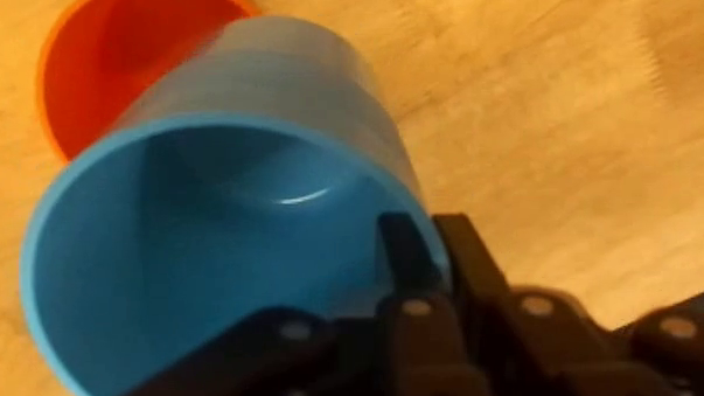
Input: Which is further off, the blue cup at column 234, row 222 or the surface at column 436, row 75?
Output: surface at column 436, row 75
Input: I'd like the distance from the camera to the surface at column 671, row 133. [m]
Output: 0.371
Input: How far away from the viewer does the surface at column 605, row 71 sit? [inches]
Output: 14.0
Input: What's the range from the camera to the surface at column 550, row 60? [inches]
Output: 13.8
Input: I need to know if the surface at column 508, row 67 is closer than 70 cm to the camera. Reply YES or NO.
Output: YES
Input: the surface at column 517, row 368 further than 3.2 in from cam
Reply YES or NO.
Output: YES
